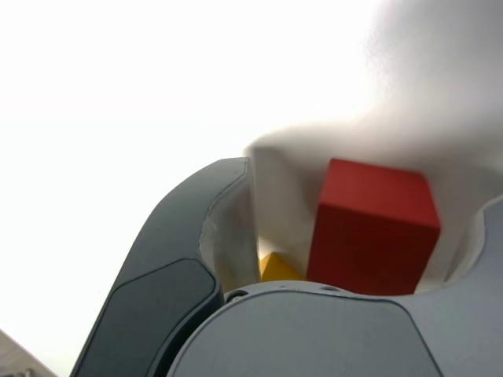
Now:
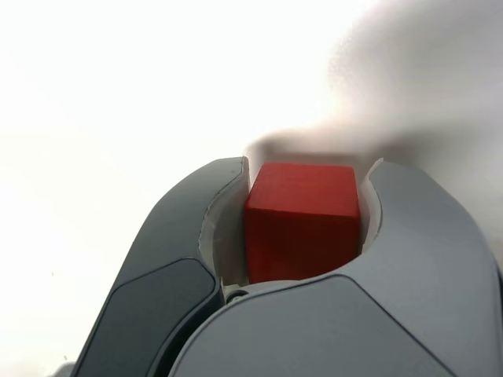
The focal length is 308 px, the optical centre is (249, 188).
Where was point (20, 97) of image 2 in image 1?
[50, 129]
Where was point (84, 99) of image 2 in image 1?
[106, 126]
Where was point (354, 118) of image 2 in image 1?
[393, 124]
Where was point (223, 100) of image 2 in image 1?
[242, 116]
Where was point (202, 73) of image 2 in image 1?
[216, 89]
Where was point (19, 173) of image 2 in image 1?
[59, 200]
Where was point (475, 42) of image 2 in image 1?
out of view
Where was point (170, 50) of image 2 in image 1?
[181, 69]
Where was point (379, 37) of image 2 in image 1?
[418, 25]
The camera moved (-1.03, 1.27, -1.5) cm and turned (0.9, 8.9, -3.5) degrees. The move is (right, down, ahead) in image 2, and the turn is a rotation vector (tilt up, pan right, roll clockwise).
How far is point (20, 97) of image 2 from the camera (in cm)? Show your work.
Same point in image 1: (50, 129)
Lens distortion: small
Corrected for the turn = (50, 129) rotated by (-0.9, -8.9, 3.5) degrees = (-21, 112)
Parallax in x = -21 − 20 = -41 px
Pixels from centre = -21 − 249 = -270 px
Depth = (focal length × move right − pixels from centre × move ahead) ÷ parallax = (308 × (-1.03) − (-270) × (-1.5)) ÷ (-41) = (-317.24 − 405) ÷ (-41) = -722.24 ÷ (-41) = 17.6 cm
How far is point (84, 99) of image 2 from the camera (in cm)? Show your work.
Same point in image 1: (106, 126)
Lens distortion: small
Corrected for the turn = (106, 126) rotated by (-0.9, -8.9, 3.5) degrees = (48, 115)
Parallax in x = 48 − 84 = -36 px
Pixels from centre = 48 − 249 = -201 px
Depth = (focal length × move right − pixels from centre × move ahead) ÷ parallax = (308 × (-1.03) − (-201) × (-1.5)) ÷ (-36) = (-317.24 − 301.5) ÷ (-36) = -618.74 ÷ (-36) = 17.2 cm
